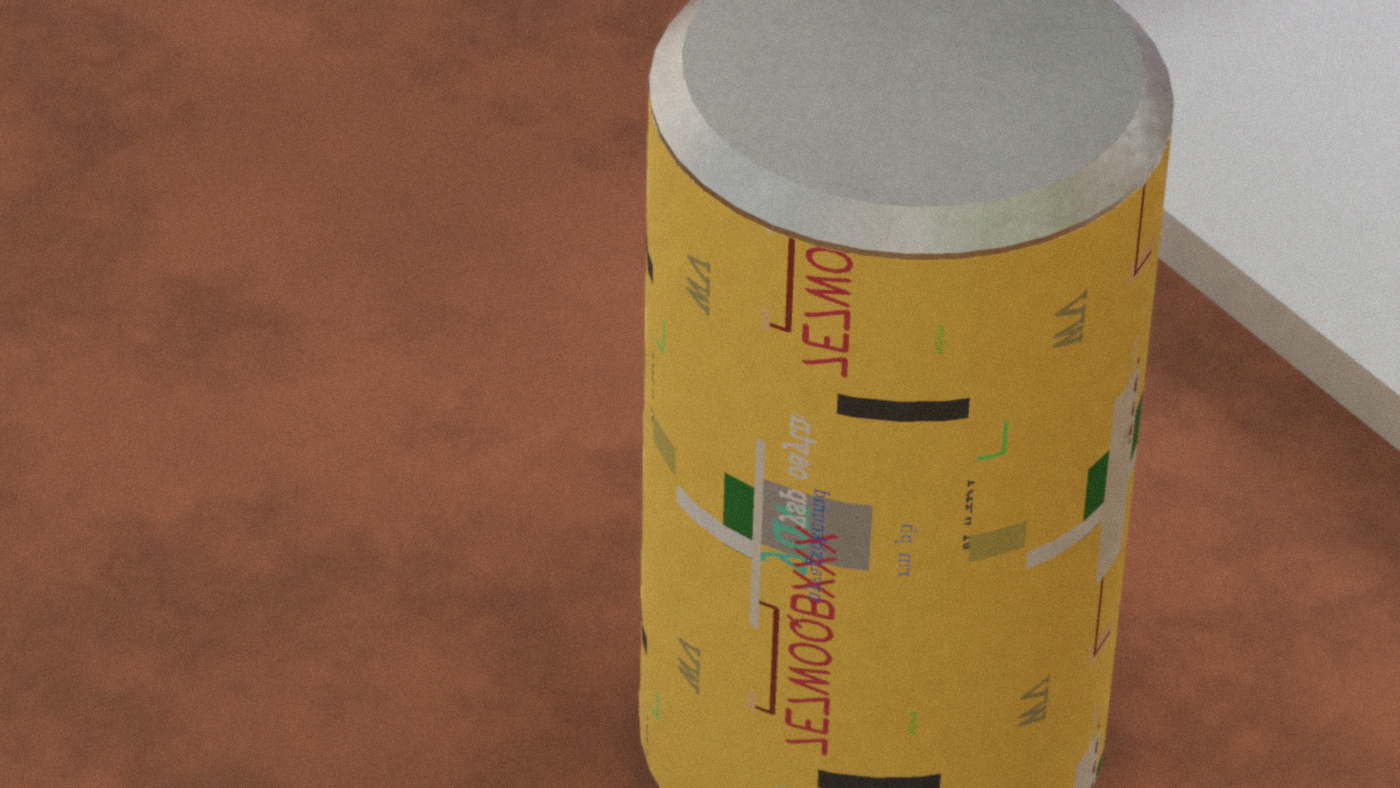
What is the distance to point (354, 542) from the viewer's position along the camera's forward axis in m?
0.681

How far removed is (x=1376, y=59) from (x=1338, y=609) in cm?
12.4

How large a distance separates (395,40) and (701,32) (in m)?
0.208

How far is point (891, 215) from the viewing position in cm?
54.9

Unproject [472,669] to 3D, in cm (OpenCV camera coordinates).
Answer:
(-3.3, 4.0, 66.1)

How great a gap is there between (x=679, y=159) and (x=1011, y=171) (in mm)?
41

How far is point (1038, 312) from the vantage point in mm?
559

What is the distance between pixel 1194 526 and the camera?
687 mm

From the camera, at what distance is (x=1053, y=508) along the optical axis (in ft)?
1.918

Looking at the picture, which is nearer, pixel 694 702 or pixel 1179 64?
pixel 694 702

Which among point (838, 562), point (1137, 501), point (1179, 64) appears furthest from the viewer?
point (1179, 64)

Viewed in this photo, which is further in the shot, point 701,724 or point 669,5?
point 669,5

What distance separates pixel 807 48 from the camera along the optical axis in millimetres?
572

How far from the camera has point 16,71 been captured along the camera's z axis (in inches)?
30.18

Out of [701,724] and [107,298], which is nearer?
[701,724]

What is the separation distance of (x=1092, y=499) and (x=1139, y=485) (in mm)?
104

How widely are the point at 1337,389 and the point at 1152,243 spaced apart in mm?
142

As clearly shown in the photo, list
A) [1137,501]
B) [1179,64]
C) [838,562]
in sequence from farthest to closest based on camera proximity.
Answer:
[1179,64] > [1137,501] > [838,562]

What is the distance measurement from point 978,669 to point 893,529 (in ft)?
0.097

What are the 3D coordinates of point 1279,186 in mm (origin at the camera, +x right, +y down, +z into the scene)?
(93, -33, 733)

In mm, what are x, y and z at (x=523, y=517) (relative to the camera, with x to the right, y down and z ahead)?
(-27, 19, 686)

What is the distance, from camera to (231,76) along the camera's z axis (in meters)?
0.767

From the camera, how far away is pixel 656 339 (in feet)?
1.928
